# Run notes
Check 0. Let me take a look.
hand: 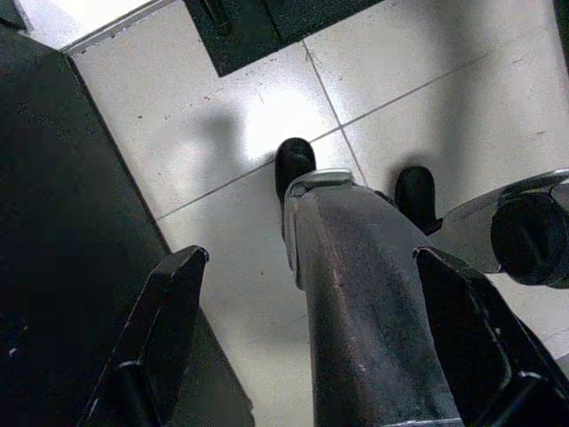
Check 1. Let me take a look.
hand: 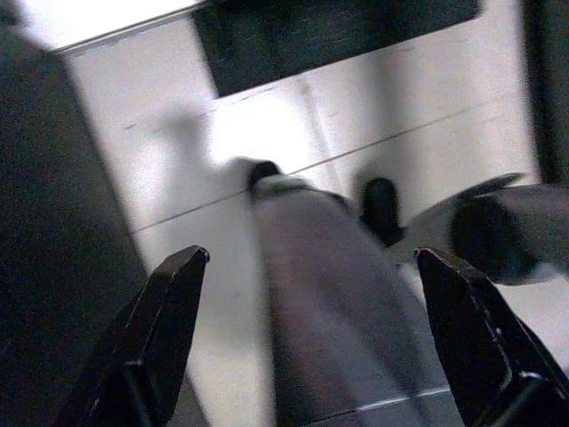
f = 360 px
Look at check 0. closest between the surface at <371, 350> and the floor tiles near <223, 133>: The surface at <371, 350>
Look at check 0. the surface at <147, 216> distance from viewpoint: 62 centimetres
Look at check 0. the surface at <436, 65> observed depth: 61 centimetres
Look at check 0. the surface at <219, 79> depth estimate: 60 centimetres
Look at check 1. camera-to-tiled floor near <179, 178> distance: 60 centimetres
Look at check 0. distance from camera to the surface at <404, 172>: 64 centimetres
